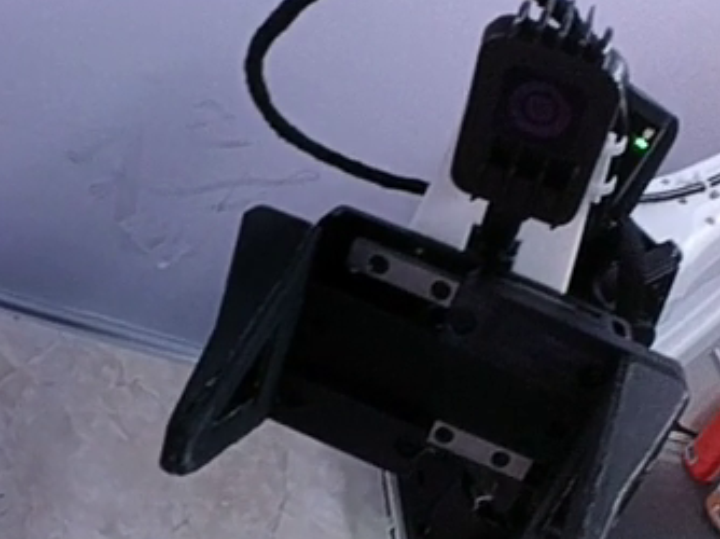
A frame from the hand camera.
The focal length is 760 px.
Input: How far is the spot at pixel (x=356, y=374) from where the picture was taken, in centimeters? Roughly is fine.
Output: The depth is 23 centimeters.
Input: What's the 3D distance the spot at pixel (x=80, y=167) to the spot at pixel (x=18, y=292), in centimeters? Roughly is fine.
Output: 14 centimeters or so.
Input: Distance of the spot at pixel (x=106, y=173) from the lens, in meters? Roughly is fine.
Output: About 0.57 meters.
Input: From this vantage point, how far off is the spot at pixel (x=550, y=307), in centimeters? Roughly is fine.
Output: 21 centimeters from the camera.
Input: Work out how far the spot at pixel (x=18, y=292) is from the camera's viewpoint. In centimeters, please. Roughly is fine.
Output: 61 centimeters or so.
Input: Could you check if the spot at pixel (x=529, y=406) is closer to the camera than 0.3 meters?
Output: Yes
